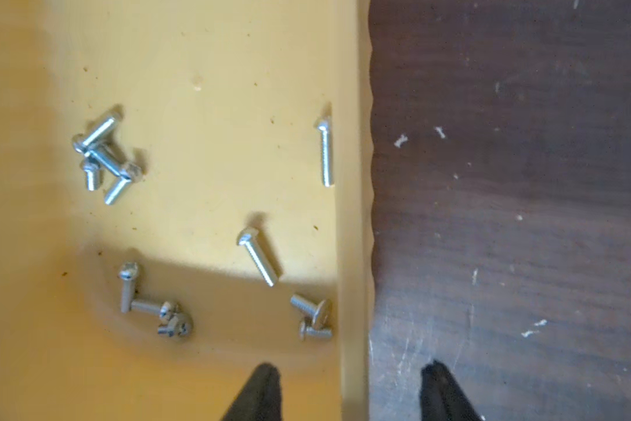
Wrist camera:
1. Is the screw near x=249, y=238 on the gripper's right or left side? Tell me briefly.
Should be left.
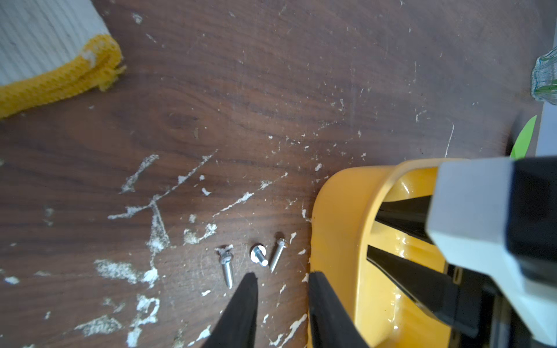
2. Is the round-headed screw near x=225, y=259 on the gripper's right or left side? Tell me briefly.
Should be left.
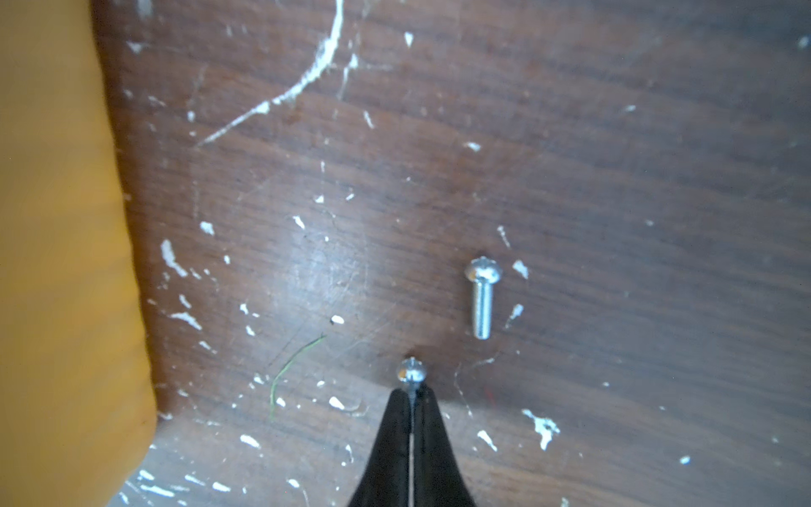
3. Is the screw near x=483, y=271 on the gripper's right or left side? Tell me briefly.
Should be right.
